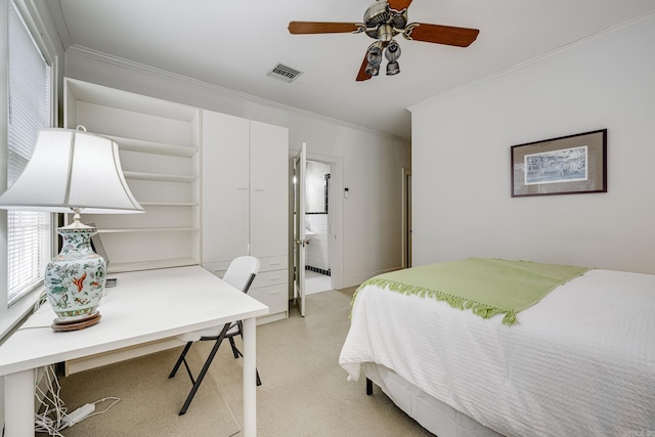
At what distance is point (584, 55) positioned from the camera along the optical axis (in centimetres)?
229

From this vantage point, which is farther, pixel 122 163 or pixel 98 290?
pixel 122 163

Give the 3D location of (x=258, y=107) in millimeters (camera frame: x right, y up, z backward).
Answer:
(-893, 1429, -3387)

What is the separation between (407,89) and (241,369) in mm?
3359

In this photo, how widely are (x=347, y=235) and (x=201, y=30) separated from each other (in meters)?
3.16

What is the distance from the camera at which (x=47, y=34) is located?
1.74 m

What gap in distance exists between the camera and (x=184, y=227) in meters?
2.57

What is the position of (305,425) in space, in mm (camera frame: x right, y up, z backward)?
(-123, -1158, -1467)

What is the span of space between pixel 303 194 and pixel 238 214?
79 cm

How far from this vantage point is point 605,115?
2201 mm

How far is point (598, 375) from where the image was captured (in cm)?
82

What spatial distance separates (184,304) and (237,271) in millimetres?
718

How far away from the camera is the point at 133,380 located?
1903mm

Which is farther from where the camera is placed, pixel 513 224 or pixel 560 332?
pixel 513 224

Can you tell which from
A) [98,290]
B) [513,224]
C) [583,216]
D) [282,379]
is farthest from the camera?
[513,224]

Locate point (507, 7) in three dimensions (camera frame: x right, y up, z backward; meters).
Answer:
(1.31, 1.53, -1.91)

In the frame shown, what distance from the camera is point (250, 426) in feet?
3.81

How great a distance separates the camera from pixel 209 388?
1794 millimetres

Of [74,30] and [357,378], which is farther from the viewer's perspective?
[74,30]

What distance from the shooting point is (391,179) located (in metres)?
4.99

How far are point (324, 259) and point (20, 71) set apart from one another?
4.66 meters

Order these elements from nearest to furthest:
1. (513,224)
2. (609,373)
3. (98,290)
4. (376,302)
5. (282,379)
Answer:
(609,373) < (98,290) < (376,302) < (282,379) < (513,224)

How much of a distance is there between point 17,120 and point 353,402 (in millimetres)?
2463
